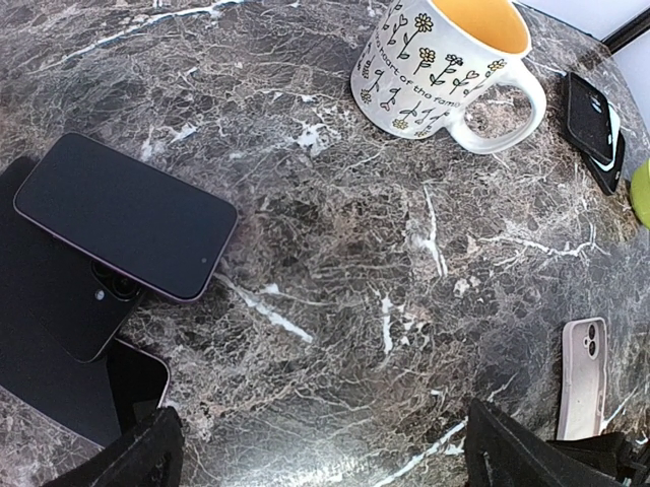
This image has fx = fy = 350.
**In gripper coordinates, how is the black phone at pixel 158,230 offset from the fingertips? I need it in mm. Tell me briefly.**
Approximately 97 millimeters left, 16 millimeters up and 116 millimeters forward.

**Next target the mug at pixel 434,55: what gripper-frame move gets the fingertips there? I need it in mm. Reply in plain English.**
To get to the mug at pixel 434,55: 63 millimeters right, 116 millimeters up and 136 millimeters forward.

